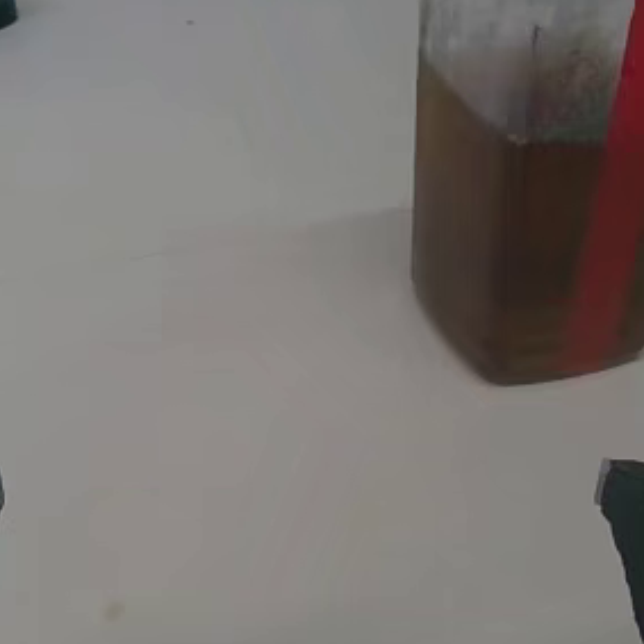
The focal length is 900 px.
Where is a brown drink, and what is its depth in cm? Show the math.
Position in the image: (504, 203)
Opposite edges: (498, 383), (552, 141)
Span in the image = √((552 - 498)² + (383 - 141)²) = 248 px
Real span ≈ 5.5 cm
Depth = focal length × real span / span in the image = 900 × 5.5 / 248 = 20.0 cm
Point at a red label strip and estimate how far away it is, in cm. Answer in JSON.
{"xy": [606, 249], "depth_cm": 18.7}
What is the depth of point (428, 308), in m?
0.228
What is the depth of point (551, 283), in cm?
19.1
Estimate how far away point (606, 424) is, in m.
0.191
